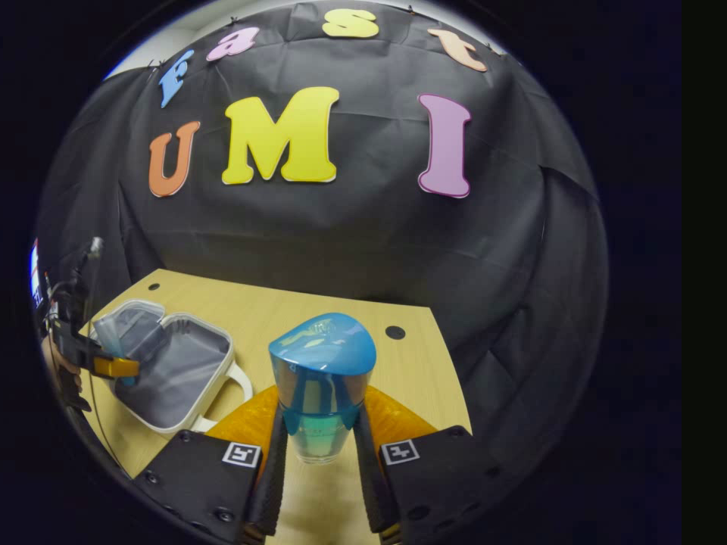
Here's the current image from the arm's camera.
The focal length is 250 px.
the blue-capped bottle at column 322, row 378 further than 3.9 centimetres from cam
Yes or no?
Yes

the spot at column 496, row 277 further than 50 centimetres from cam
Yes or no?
Yes

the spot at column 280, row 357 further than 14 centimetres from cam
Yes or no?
No

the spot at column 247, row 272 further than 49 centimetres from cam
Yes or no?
Yes

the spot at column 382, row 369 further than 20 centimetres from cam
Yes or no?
Yes

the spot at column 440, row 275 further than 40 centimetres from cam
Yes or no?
Yes

